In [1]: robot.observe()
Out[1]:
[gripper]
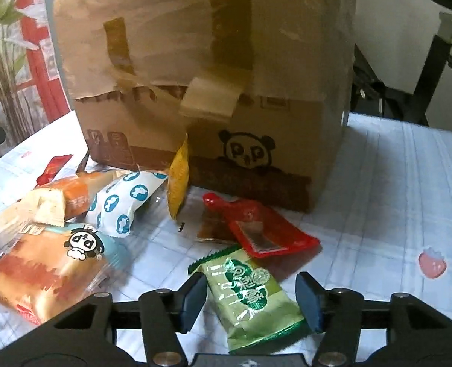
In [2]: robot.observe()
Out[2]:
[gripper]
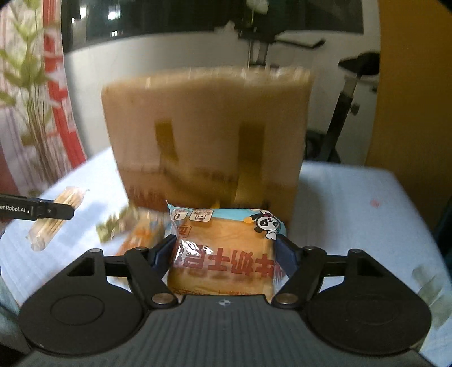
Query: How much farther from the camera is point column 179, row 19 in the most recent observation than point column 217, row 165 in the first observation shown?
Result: 90.5cm
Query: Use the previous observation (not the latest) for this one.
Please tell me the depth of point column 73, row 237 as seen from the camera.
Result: ~17.5cm
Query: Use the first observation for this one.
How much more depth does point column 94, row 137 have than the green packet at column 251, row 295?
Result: ~19.2cm
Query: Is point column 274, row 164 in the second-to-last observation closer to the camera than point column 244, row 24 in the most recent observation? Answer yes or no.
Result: Yes
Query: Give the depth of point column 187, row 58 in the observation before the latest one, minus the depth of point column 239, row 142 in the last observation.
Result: -4.4cm
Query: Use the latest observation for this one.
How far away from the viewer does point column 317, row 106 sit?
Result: ~120.2cm
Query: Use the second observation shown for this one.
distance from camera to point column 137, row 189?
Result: ~34.2cm
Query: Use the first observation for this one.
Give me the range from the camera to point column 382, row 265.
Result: ~16.9cm
